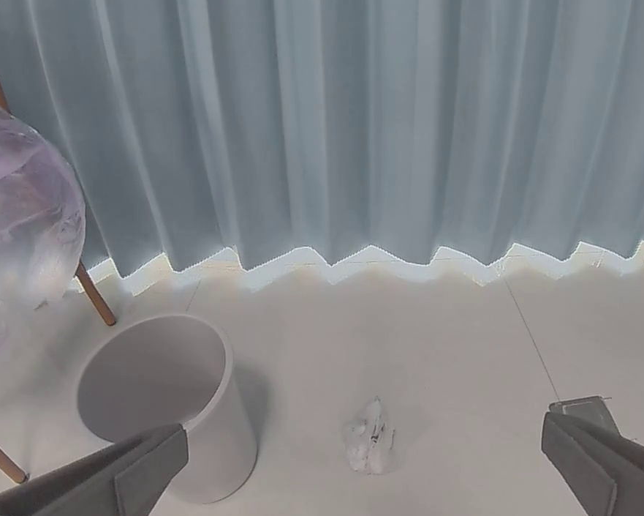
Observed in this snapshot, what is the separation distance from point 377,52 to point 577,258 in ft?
2.389

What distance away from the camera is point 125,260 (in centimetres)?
94.0

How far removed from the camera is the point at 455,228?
85.4cm

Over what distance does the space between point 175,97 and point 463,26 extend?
0.602 metres

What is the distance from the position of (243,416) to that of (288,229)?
513 mm

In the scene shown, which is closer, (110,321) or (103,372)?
(103,372)

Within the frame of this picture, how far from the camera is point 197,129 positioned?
2.648ft

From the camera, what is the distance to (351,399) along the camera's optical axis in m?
0.643

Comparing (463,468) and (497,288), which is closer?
(463,468)

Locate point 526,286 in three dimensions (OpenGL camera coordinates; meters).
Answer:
(0.482, -0.070, -0.811)

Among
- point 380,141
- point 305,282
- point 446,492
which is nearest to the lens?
point 446,492

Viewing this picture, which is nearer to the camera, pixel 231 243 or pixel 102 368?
pixel 102 368

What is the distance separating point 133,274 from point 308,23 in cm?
78.7

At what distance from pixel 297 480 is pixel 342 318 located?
35.5 centimetres

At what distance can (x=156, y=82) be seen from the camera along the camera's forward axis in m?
0.704

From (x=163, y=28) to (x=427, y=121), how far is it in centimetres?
55.9

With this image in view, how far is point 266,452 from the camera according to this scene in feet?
1.897

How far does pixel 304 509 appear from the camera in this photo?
498mm

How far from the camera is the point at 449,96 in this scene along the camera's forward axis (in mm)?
663

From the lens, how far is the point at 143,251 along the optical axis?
964 mm

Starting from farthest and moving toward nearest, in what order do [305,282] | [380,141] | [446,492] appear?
[305,282] → [380,141] → [446,492]

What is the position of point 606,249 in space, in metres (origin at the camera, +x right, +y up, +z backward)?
(0.732, 0.019, -0.810)

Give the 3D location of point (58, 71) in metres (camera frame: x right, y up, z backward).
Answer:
(-0.563, 0.379, -0.660)
